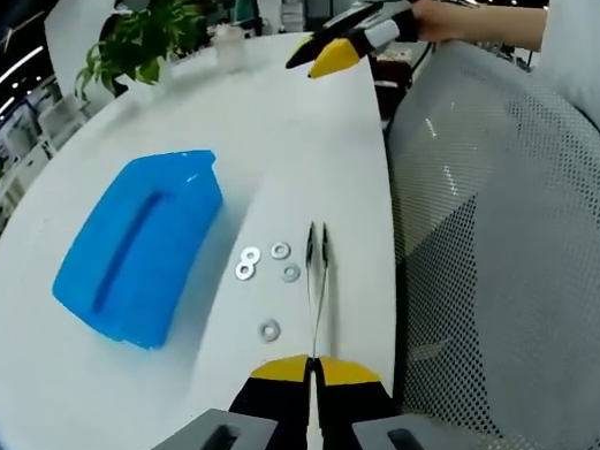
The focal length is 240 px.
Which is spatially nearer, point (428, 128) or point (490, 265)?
point (490, 265)

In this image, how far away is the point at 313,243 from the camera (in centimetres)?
19.3

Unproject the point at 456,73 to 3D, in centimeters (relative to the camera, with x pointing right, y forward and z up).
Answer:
(17.0, 19.0, 17.4)

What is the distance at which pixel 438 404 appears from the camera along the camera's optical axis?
11.2 centimetres

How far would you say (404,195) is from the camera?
0.240 metres

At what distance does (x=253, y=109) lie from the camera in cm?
37.0

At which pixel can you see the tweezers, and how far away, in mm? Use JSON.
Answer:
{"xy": [325, 256], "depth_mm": 183}

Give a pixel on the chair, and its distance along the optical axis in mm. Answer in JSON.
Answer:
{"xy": [509, 250], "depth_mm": 130}

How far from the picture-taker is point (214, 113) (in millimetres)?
386

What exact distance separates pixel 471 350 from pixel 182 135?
455mm

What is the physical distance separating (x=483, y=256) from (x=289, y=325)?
0.517ft

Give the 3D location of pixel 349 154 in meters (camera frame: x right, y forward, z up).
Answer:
(0.055, 0.264, 0.080)

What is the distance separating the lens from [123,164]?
1.076ft

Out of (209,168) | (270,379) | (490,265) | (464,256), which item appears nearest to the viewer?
(270,379)

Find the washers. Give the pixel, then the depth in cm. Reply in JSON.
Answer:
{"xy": [280, 250], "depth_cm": 19.2}

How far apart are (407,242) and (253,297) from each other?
0.148 metres

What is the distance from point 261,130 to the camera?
317mm

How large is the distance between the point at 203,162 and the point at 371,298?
7.06 inches

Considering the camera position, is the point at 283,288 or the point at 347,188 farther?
the point at 347,188

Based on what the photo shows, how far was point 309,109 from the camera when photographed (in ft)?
1.144
